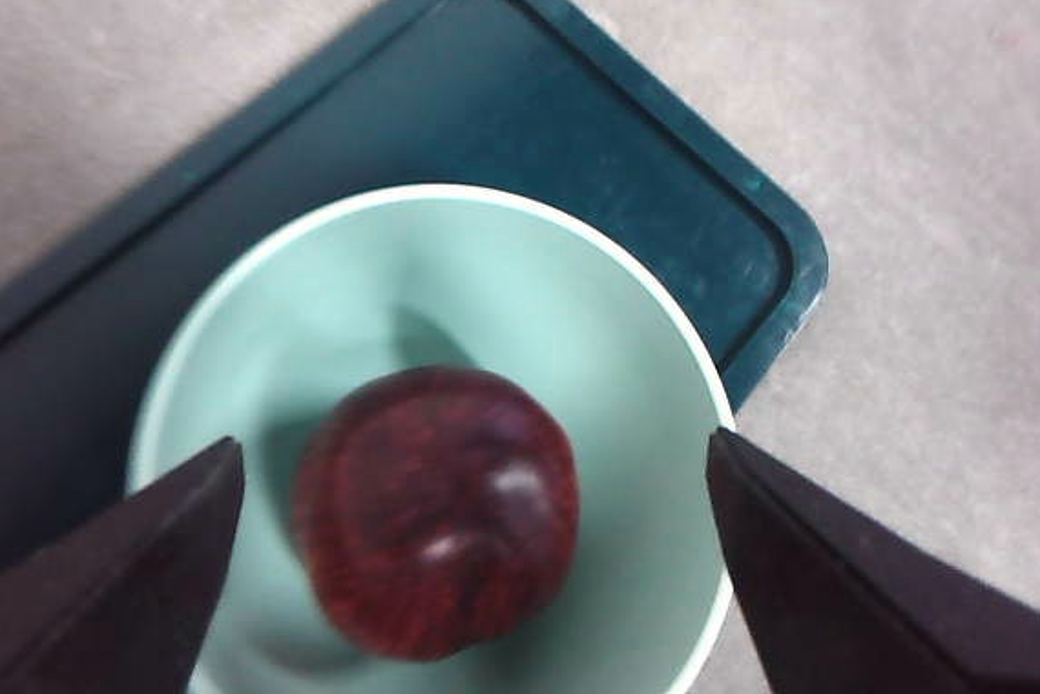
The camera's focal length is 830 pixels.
Input: Grasp planning: width of the plum located at (438, 512)? No need to be exact.
Output: Probably around 2 inches.
Input: In this picture, how far from the camera is the pale green bowl located at (612, 293)? No need to be exact.
Output: Depth: 8 inches.
